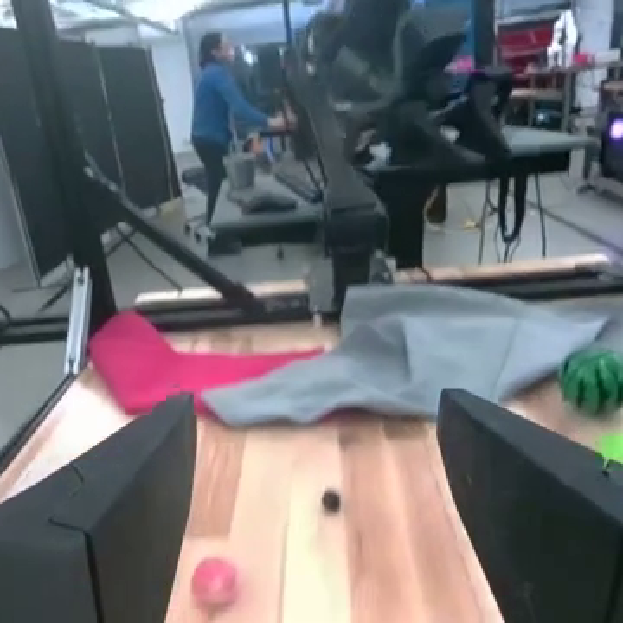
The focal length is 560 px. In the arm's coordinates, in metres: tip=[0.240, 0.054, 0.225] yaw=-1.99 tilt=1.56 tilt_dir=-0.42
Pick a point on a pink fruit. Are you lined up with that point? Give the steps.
Pink fruit: at (215, 571)
Going straight down, the gripper lands: below the picture
Offset right in the picture ≈ -0.059 m
Offset up in the picture ≈ 0.185 m
Picture right, in the arm's axes = (cos(yaw), sin(yaw)) = (cos(-1.99), sin(-1.99)) = (-0.407, -0.913)
Picture up, in the arm's axes = (-sin(yaw), cos(yaw)) = (0.913, -0.407)
Move = offset right × picture right + offset up × picture up = -0.059 × (-0.407, -0.913) + 0.185 × (0.913, -0.407) = (0.193, -0.021) m
Target = tip + move = (0.240, 0.054) + (0.193, -0.021) = (0.433, 0.033) m
Length of the move = √(0.193² + (-0.021)²) = 0.194 m
Lined up (within 0.02 m)? 0.194 ≥ 0.02, so no
